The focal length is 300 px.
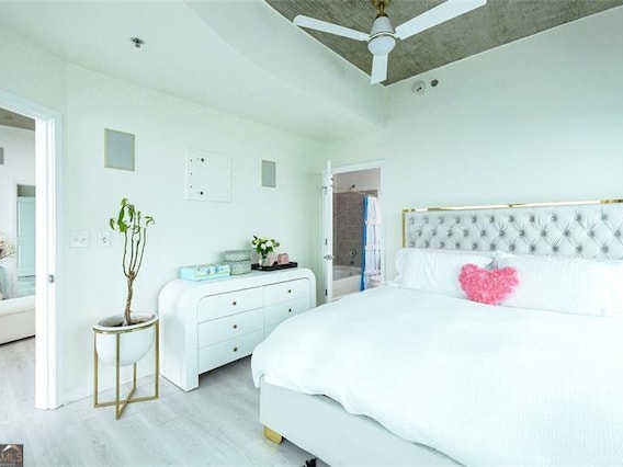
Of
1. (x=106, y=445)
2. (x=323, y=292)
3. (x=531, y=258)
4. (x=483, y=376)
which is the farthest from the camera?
(x=323, y=292)

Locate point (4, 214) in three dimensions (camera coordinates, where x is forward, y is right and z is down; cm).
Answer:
(394, -410, -26)

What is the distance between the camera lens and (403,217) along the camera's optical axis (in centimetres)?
325

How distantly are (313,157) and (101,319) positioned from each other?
114 inches

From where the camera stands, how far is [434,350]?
50.1 inches

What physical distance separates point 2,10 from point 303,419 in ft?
8.71

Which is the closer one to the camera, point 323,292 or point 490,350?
point 490,350

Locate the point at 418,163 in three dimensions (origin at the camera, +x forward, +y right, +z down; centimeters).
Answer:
(317, 112, -73)

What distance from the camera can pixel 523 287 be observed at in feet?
6.47

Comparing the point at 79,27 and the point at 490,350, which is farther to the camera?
the point at 79,27

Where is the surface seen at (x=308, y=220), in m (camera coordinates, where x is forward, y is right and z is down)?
(3.97, -0.04, -0.17)

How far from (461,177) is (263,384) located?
2507 mm

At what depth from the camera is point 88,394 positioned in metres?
2.17

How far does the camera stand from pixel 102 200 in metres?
2.25

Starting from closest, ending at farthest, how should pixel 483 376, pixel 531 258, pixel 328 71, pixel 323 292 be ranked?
pixel 483 376, pixel 531 258, pixel 328 71, pixel 323 292

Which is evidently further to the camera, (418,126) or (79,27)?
(418,126)

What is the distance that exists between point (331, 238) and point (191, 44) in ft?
7.33

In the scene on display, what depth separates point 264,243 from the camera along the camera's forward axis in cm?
321

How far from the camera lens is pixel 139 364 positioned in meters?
2.44

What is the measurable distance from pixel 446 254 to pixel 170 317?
2.27m

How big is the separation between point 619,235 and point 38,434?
155 inches

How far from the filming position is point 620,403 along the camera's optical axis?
0.93m

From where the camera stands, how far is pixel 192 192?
276cm
